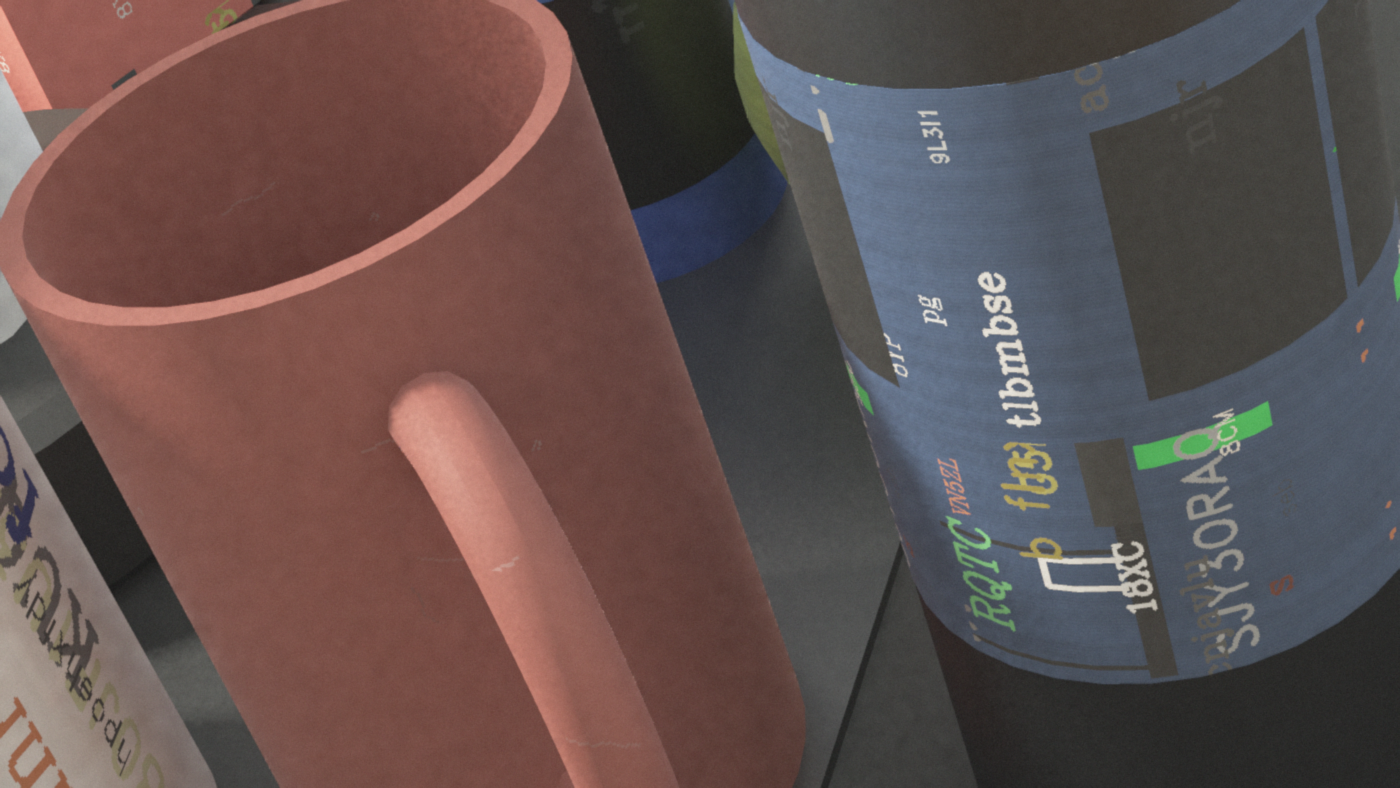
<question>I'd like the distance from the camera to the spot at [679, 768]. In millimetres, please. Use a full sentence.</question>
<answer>The distance from the camera to the spot at [679, 768] comes out to 304mm.</answer>
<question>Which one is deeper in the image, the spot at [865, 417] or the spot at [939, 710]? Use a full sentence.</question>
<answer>Of the spot at [939, 710] and the spot at [865, 417], the more distant from the viewpoint is the spot at [939, 710].</answer>
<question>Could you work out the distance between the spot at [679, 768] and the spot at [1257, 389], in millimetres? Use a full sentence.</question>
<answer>The Euclidean distance from the spot at [679, 768] to the spot at [1257, 389] measures 92mm.</answer>
